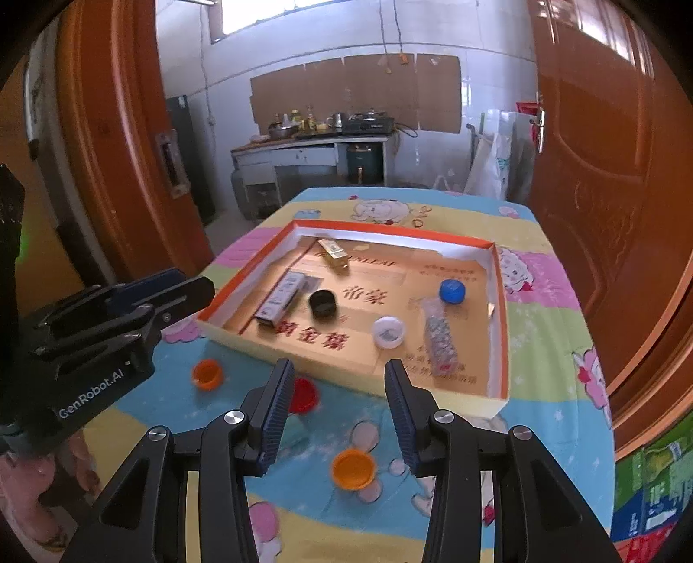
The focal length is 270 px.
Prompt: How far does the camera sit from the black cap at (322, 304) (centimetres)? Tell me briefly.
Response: The depth is 28.2 cm.

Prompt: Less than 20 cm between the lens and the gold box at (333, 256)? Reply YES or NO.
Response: NO

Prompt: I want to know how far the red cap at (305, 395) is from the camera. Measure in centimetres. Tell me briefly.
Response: About 20.5 cm from the camera.

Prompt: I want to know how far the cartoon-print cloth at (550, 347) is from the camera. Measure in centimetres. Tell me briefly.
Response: Roughly 21.2 cm from the viewpoint.

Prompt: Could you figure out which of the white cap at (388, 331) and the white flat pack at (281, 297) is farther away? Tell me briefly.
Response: Probably the white flat pack.

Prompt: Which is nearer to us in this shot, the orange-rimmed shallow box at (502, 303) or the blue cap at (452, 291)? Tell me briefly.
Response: The orange-rimmed shallow box is nearer the lens.

